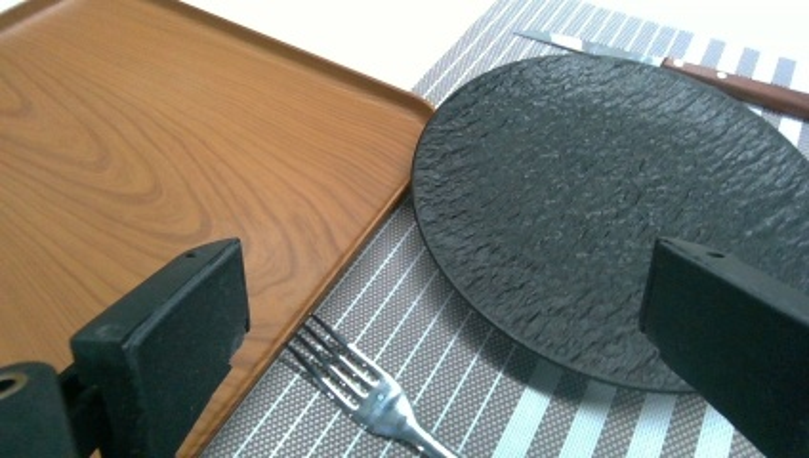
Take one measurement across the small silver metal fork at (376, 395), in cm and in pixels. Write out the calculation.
Actual span ≈ 2.3 cm
Endpoints: (356, 420), (391, 378)
Span in the image = sqrt((391 - 356)^2 + (420 - 378)^2) = 55 px
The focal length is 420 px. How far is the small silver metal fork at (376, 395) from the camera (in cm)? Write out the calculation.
Distance = focal length * actual span / span in the image = 420 * 2.3 / 55 = 17.6 cm
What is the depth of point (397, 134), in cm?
26.6
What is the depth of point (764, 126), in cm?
23.0
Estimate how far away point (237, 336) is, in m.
0.086
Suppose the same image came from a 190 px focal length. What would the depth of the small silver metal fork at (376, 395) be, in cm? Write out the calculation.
Distance = focal length * actual span / span in the image = 190 * 2.3 / 55 = 7.9 cm
